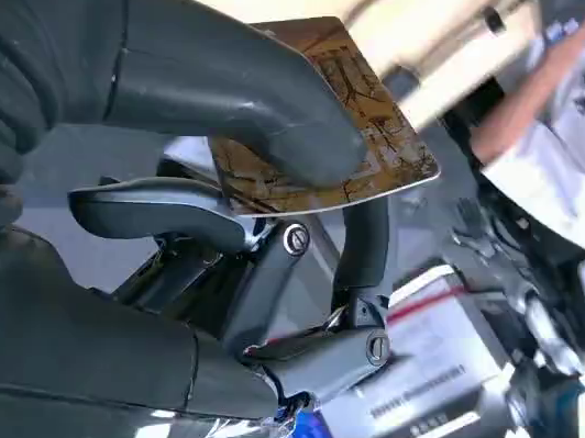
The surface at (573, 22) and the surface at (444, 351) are 3.01 meters apart.
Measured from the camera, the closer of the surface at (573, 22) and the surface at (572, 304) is the surface at (573, 22).
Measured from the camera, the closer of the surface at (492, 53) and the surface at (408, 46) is the surface at (408, 46).
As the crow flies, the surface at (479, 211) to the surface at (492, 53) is 1.50 meters.
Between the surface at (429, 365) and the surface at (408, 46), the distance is 3.14 meters.
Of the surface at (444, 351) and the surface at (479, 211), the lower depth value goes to the surface at (479, 211).
